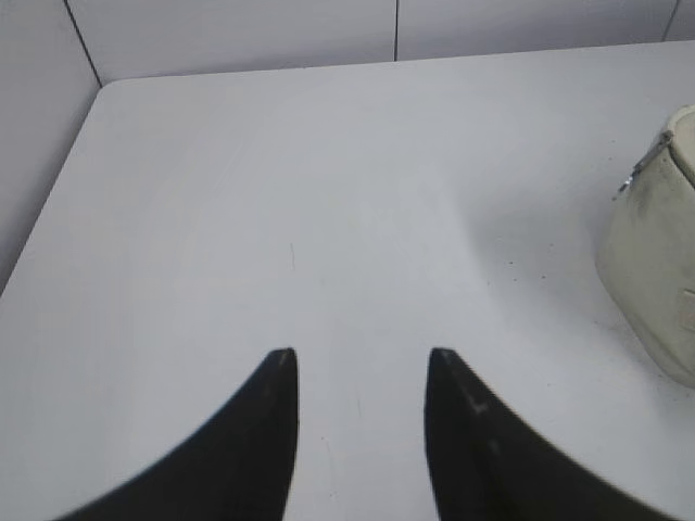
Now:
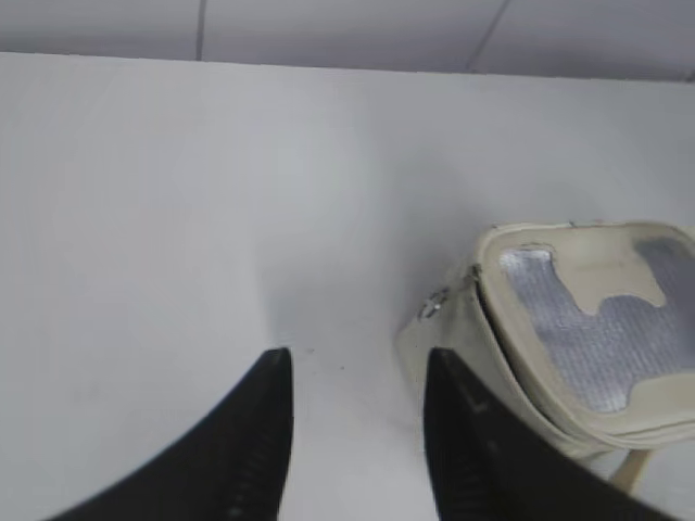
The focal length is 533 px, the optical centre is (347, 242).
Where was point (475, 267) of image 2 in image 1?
[666, 134]
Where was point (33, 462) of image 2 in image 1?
[286, 327]
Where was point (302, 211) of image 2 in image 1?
[492, 159]
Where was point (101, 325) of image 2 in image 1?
[330, 241]
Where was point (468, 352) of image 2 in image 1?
[666, 212]
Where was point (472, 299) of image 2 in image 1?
[666, 159]
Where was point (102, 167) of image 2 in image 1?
[326, 139]
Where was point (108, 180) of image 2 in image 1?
[330, 148]
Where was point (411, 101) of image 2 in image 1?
[598, 66]
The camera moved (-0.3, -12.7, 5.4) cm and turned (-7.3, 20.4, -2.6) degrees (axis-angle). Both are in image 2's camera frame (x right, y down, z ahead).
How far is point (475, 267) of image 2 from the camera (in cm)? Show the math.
Match in image 1: (666, 134)
Lens distortion: small
Without the rotation = (666, 134) rotated by (7.3, -20.4, 2.6) degrees = (457, 89)
Shift in y = 89 − 267 = -178 px
Pixels from centre = 89 − 242 = -153 px
Depth = (focal length × move down − pixels from centre × move ahead) / shift = (533 × (-12.7) − (-153) × 5.4) / (-178) = (-6769.1 − (-826.2)) / (-178) = -5942.9 / (-178) = 33.4 cm
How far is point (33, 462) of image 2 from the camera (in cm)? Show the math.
Match in image 1: (286, 327)
Lens distortion: small
Without the rotation = (286, 327) rotated by (7.3, -20.4, 2.6) degrees = (75, 256)
Shift in y = 256 − 462 = -206 px
Pixels from centre = 256 − 242 = 14 px
Depth = (focal length × move down − pixels from centre × move ahead) / shift = (533 × (-12.7) − 14 × 5.4) / (-206) = (-6769.1 − 75.6) / (-206) = -6844.7 / (-206) = 33.2 cm
